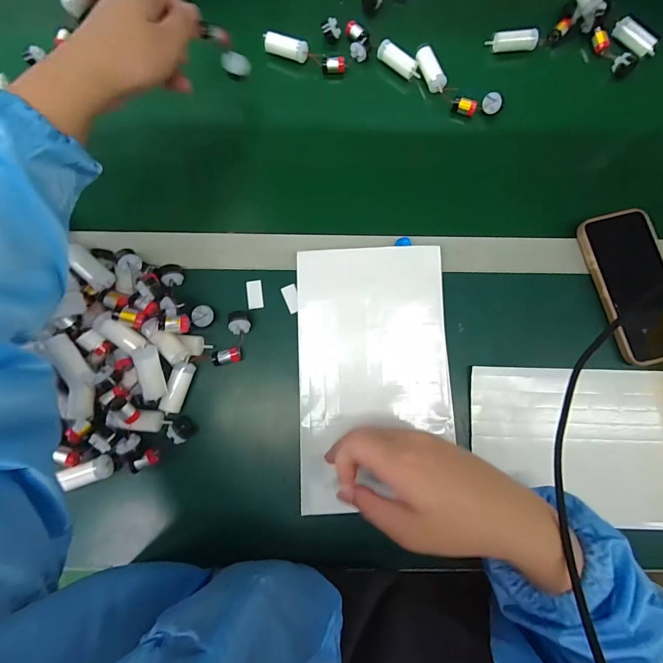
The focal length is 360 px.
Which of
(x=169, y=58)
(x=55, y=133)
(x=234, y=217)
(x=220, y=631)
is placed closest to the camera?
(x=220, y=631)

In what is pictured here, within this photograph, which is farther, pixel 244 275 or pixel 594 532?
pixel 244 275

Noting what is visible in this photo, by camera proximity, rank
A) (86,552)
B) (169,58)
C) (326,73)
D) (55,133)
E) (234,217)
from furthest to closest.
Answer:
(234,217) > (326,73) > (86,552) > (169,58) > (55,133)

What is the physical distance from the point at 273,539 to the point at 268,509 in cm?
2.7

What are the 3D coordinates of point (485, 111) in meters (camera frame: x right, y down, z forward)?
(0.183, -0.262, 0.416)

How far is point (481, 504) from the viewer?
24.6 cm

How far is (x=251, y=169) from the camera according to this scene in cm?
57.1

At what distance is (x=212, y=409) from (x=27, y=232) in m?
0.216

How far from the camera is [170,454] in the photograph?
1.254 feet

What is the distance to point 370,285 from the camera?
38.3cm

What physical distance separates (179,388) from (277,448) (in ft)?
0.373

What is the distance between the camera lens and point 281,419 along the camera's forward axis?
376mm

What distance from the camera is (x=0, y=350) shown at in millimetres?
248

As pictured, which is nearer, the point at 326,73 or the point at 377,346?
the point at 377,346

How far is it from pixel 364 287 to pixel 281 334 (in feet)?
0.329

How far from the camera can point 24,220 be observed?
0.250 metres

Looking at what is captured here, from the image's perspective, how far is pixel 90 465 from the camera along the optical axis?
0.356m

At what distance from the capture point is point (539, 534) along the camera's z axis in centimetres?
24.9

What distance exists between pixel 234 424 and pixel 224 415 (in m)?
0.014

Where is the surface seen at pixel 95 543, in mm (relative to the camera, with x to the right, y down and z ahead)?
(-214, 192, 348)

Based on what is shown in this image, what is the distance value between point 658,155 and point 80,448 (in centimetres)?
91.7

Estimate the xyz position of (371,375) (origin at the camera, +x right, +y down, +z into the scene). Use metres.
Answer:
(0.042, 0.045, 0.380)

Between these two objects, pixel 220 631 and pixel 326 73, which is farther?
pixel 326 73
